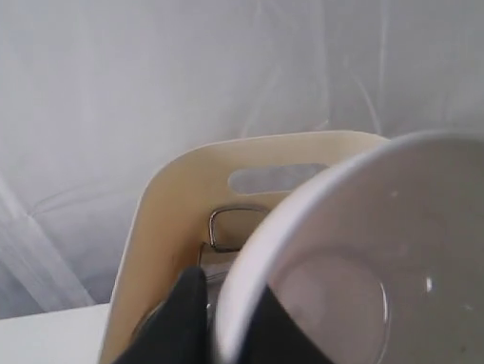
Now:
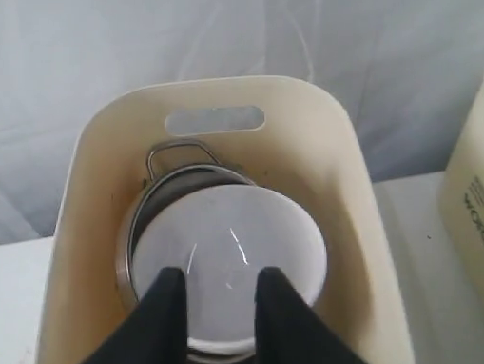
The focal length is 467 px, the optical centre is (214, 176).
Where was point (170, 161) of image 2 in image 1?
[231, 222]
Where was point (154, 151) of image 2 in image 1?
[216, 212]
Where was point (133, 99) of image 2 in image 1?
[197, 156]
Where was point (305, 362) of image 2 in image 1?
on the gripper
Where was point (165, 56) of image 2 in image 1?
[228, 117]
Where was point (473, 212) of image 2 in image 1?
out of view
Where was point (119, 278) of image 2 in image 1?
hidden
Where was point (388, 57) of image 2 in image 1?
[461, 116]
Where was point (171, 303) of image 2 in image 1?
on the gripper
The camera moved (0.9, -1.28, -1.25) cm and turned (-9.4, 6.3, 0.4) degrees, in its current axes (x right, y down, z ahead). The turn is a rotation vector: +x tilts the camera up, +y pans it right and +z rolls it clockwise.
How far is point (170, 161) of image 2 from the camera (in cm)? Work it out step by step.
In image 1: (231, 222)
Lens distortion: small
Without the rotation = (231, 222) rotated by (9.4, -6.3, -0.4) degrees = (180, 145)
Shift in y = 145 − 161 = -16 px
Pixels from centre = 145 − 176 = -31 px
Depth = (focal length × move down − pixels from centre × move ahead) ÷ shift = (467 × (-1.28) − (-31) × (-1.25)) ÷ (-16) = (-597.76 − 38.75) ÷ (-16) = -636.51 ÷ (-16) = 39.8 cm
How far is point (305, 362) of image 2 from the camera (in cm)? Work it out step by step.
In image 1: it moves with the camera, so can't triangulate
Estimated depth ≈ 7.5 cm
